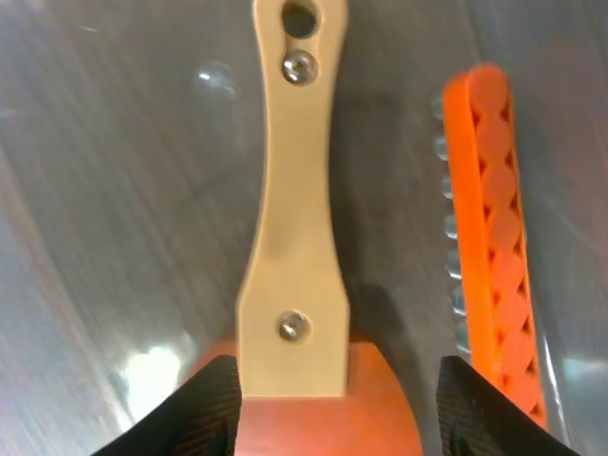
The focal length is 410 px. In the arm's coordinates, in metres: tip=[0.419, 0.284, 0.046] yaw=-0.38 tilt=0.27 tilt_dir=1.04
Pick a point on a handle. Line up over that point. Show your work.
Handle: pixel (293, 299)
Spot straight below the gripper: (331, 321)
Gap right in the image ≈ -0.012 m
Gap up in the image ≈ 0.007 m
Image right, in the arm's axes = (cos(yaw), sin(yaw)) = (cos(-0.38), sin(-0.38)) = (0.929, -0.371)
Image up, in the arm's axes = (-sin(yaw), cos(yaw)) = (0.371, 0.929)
Move = gap right · image right + gap up · image up = -0.012 · (0.929, -0.371) + 0.007 · (0.371, 0.929) = (-0.009, 0.011) m
New position = tip + move = (0.419, 0.284) + (-0.009, 0.011) = (0.410, 0.295) m
Distance to move = √((-0.009)² + 0.011²) = 0.014 m
Lined up before the move (within 0.02 m)? 0.014 < 0.02, so yes
